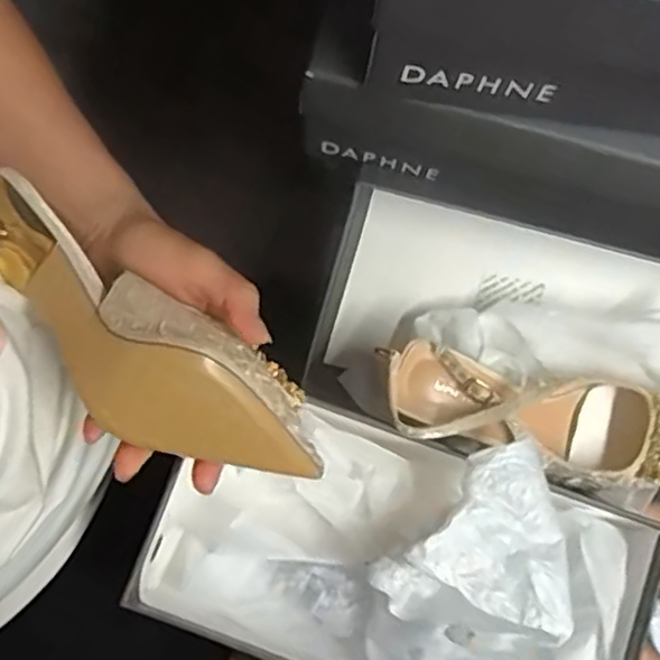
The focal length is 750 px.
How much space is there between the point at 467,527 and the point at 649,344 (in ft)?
0.530

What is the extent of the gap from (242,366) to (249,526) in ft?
0.457

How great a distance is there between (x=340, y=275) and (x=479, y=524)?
7.38 inches

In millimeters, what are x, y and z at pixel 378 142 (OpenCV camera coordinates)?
(27, -109, 446)

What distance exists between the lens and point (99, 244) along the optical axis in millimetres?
392

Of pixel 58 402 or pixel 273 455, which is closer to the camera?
pixel 273 455

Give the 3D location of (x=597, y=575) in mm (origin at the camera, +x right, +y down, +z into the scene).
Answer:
(161, 149, 456)

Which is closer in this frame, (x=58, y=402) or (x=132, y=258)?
(x=132, y=258)

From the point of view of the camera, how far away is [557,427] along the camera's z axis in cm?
50.9

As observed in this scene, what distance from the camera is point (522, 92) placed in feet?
1.232

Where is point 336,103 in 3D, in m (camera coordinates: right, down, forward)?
(0.003, -0.122, 0.415)

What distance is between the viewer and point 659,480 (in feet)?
1.570

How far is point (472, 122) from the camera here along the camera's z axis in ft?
1.329

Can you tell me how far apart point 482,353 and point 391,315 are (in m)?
0.069

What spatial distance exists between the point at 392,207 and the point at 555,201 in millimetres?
95

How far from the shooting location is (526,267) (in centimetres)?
49.4

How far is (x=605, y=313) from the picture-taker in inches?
18.80

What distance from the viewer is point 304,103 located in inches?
16.85

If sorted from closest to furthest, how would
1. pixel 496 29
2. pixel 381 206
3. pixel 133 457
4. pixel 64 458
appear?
pixel 496 29 → pixel 133 457 → pixel 64 458 → pixel 381 206

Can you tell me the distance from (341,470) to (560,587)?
14.2 centimetres

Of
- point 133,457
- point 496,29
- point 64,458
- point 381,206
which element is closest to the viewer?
point 496,29

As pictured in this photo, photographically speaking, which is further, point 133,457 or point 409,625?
point 409,625

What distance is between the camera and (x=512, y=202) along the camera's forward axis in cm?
46.1
